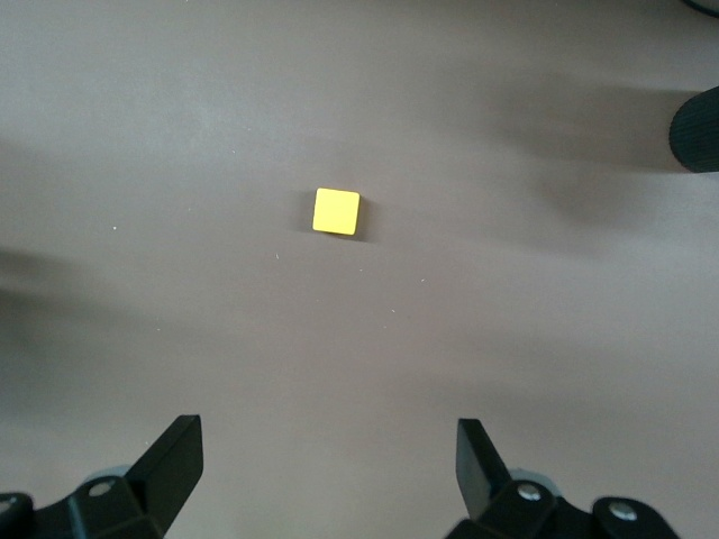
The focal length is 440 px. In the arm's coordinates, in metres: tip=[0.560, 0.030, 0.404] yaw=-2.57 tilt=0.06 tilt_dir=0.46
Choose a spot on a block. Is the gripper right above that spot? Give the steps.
Block: at (335, 207)
Where the gripper would land: (368, 282)
Error right in the picture ≈ -0.036 m
Error up in the picture ≈ 0.096 m
Picture right, in the arm's axes = (cos(yaw), sin(yaw)) = (cos(-2.57), sin(-2.57)) = (-0.841, -0.541)
Picture up, in the arm's axes = (-sin(yaw), cos(yaw)) = (0.541, -0.841)
Move = error right × picture right + error up × picture up = -0.036 × (-0.841, -0.541) + 0.096 × (0.541, -0.841) = (0.082, -0.061) m
Target = tip + move = (0.560, 0.030) + (0.082, -0.061) = (0.642, -0.031) m
Length of the move = √(0.082² + (-0.061)²) = 0.102 m
Lined up (within 0.02 m)? 0.102 ≥ 0.02, so no
